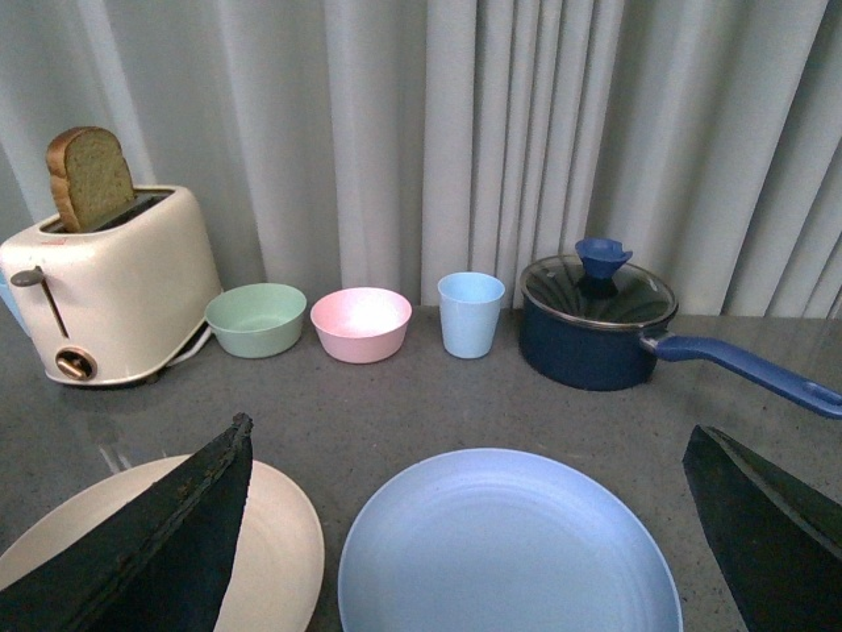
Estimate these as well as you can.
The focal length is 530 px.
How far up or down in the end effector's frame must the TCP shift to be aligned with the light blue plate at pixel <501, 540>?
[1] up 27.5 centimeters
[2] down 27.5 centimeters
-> [2]
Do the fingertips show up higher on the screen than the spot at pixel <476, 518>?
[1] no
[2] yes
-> [2]
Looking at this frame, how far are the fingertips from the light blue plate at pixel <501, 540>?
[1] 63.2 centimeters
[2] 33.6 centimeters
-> [2]
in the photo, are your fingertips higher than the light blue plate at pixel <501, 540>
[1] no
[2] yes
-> [2]
